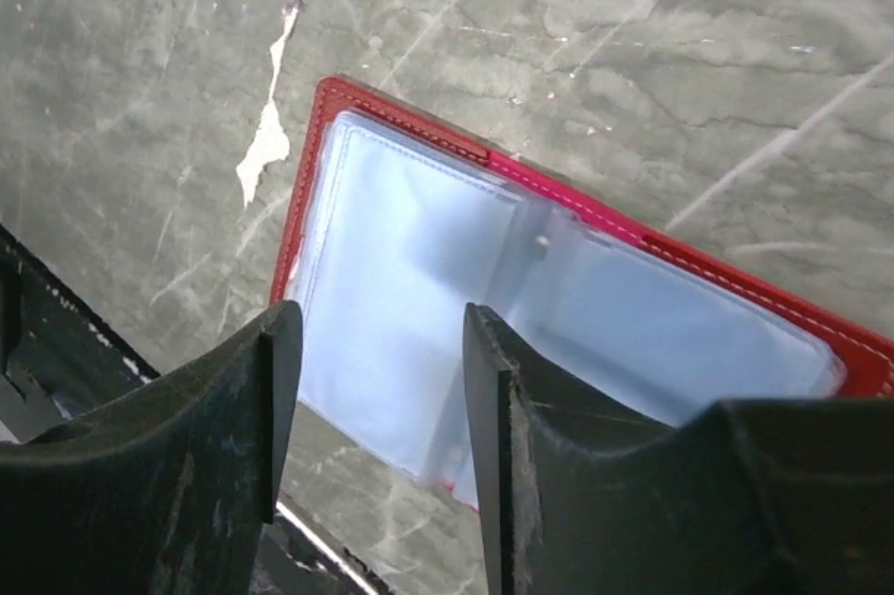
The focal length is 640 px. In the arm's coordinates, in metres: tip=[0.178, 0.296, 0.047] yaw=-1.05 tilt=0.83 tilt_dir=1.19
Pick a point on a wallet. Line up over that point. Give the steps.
Wallet: at (434, 228)
Going straight down, the gripper lands at: (453, 282)
Gap right in the picture ≈ -0.007 m
Gap up in the picture ≈ 0.014 m
Picture right, in the arm's axes = (cos(yaw), sin(yaw)) = (cos(-1.05), sin(-1.05)) = (0.498, -0.867)
Picture up, in the arm's axes = (-sin(yaw), cos(yaw)) = (0.867, 0.498)
Move = gap right · picture right + gap up · picture up = -0.007 · (0.498, -0.867) + 0.014 · (0.867, 0.498) = (0.009, 0.013) m
Target = tip + move = (0.178, 0.296) + (0.009, 0.013) = (0.187, 0.309) m
Length of the move = √(0.009² + 0.013²) = 0.016 m
Lined up already (within 0.02 m)? 0.016 < 0.02, so yes
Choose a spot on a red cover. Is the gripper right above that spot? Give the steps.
Red cover: at (881, 363)
Going straight down, the gripper lands at: (453, 282)
Gap right in the picture ≈ 0.097 m
Gap up in the picture ≈ 0.000 m
Picture right, in the arm's axes = (cos(yaw), sin(yaw)) = (cos(-1.05), sin(-1.05)) = (0.498, -0.867)
Picture up, in the arm's axes = (-sin(yaw), cos(yaw)) = (0.867, 0.498)
Move = gap right · picture right + gap up · picture up = 0.097 · (0.498, -0.867) + 0.000 · (0.867, 0.498) = (0.048, -0.084) m
Target = tip + move = (0.178, 0.296) + (0.048, -0.084) = (0.226, 0.212) m
Length of the move = √(0.048² + (-0.084)²) = 0.097 m
Lined up (within 0.02 m)? 0.097 ≥ 0.02, so no
